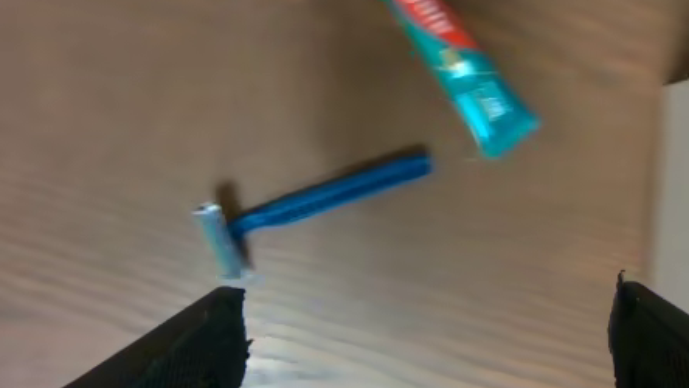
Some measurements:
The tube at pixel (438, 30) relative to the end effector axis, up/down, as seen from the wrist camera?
0.005 m up
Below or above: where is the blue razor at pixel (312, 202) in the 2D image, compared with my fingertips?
above
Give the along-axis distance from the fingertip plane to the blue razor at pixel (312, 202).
about 0.144 m
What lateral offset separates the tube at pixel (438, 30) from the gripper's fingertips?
0.011 m to the right
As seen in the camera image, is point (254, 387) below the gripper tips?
yes
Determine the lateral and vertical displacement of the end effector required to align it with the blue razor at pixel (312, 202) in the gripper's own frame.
0.053 m to the left, 0.073 m down
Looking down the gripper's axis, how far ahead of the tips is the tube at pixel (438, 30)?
about 0.187 m
